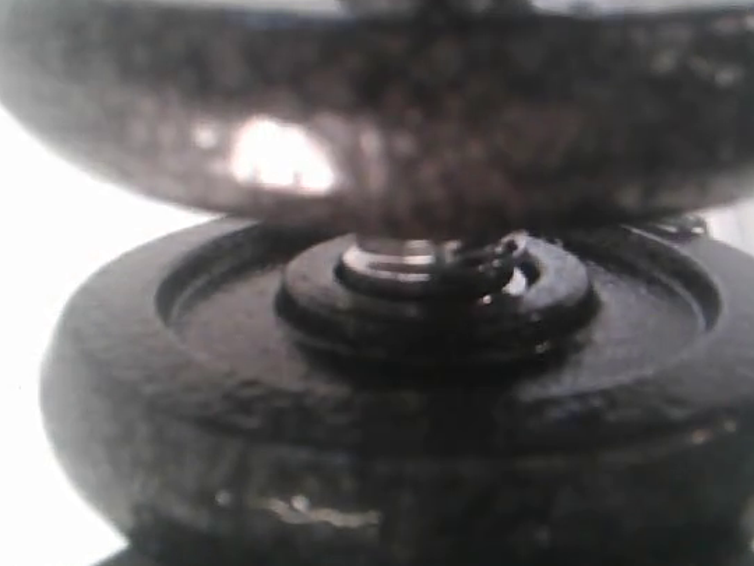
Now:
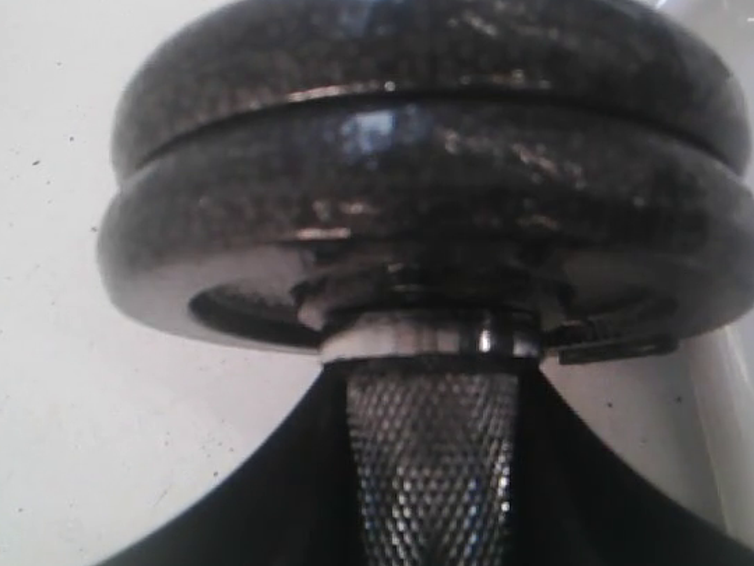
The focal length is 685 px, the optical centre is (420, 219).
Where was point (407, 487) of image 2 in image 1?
out of view
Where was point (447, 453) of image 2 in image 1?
out of view
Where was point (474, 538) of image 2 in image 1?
out of view
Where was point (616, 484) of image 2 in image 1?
on the gripper
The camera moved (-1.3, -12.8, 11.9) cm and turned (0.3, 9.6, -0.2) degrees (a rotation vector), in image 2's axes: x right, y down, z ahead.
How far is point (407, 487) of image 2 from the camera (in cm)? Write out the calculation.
Same point in image 1: out of view, so can't triangulate
Depth by eye ≈ 7.8 cm
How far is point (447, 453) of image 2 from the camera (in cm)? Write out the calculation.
Same point in image 1: out of view, so can't triangulate
Depth by eye ≈ 7.8 cm
